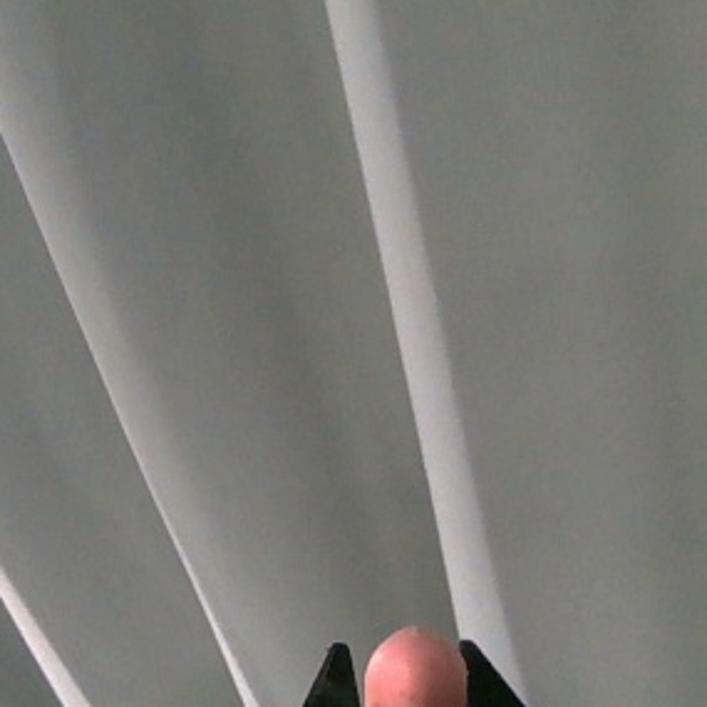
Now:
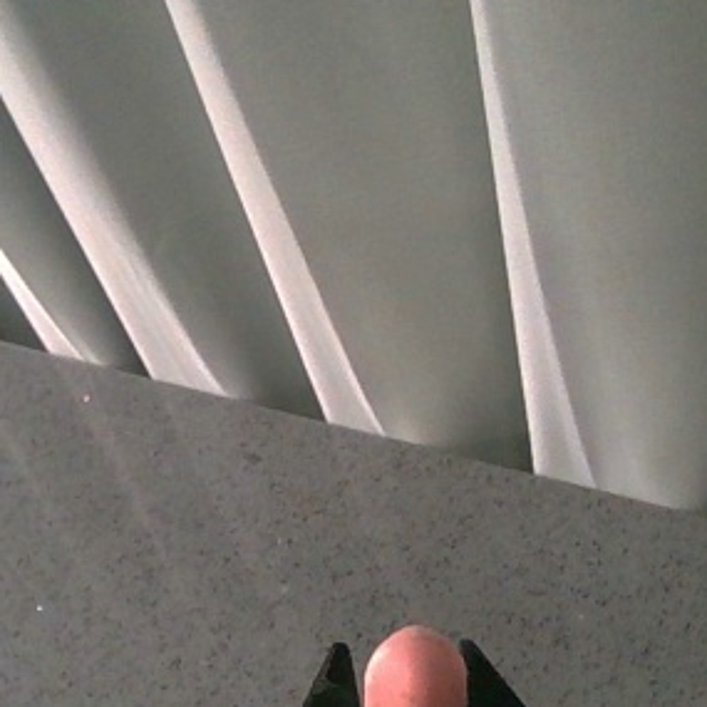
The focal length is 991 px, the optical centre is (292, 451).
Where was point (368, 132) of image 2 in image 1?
[134, 616]
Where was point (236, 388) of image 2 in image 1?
out of view
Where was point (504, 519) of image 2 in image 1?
out of view
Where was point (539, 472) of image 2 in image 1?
out of view
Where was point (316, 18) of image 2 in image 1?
[81, 541]
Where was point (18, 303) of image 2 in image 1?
out of view
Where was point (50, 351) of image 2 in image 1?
out of view
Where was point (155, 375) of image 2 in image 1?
out of view
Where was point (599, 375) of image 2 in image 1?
out of view
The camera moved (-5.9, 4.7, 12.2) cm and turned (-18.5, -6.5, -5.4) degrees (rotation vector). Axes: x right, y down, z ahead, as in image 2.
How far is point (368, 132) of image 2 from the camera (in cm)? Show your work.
In image 1: (134, 616)
Lens distortion: small
Corrected for the turn = (134, 616) rotated by (18.5, 6.5, 5.4) degrees = (249, 283)
Disparity in y = 283 - 132 = 151 px
Pixels from centre = 283 - 451 = -168 px
Depth = (focal length * move down - pixels from centre * move ahead) / disparity = (991 * 4.7 - (-168) * 12.2) / 151 = (4657.7 - (-2049.6)) / 151 = 6707.3 / 151 = 44.4 cm
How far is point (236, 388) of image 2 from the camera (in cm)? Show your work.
In image 1: out of view, so can't triangulate
Depth by eye: about 64.2 cm
